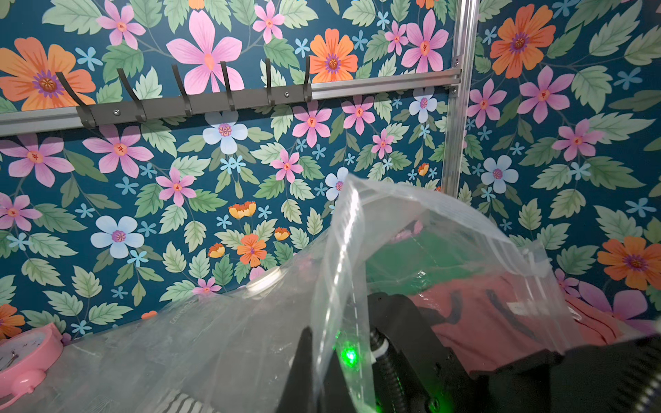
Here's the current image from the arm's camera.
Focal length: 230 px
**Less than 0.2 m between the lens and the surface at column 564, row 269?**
no

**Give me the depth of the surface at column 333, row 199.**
Depth: 591 mm.

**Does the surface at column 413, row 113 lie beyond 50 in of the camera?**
no

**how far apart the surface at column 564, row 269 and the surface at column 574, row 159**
Estimated: 217 mm.

